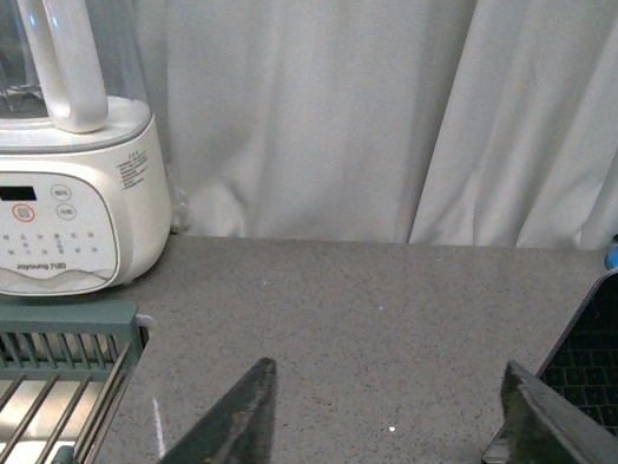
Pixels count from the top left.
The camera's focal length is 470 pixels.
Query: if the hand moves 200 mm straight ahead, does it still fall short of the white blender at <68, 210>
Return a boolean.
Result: True
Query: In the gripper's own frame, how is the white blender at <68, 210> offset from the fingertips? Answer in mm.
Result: Left 266 mm, then down 91 mm, then forward 341 mm
